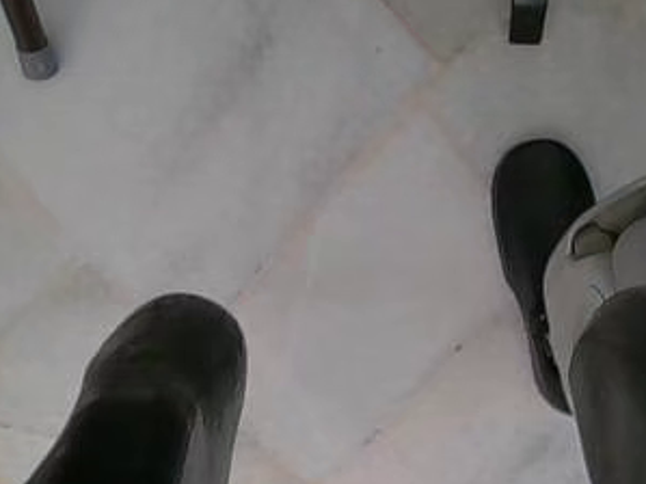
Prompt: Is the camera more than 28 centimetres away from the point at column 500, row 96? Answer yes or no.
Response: yes

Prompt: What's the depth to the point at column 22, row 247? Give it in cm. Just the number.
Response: 65.7

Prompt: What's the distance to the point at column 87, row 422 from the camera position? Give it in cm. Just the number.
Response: 7.5

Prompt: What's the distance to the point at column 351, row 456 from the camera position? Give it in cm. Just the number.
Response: 64.5

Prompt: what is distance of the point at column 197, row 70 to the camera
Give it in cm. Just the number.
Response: 62.5

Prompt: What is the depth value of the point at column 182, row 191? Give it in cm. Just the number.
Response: 63.7

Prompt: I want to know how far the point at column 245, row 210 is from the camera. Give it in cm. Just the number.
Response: 63.3

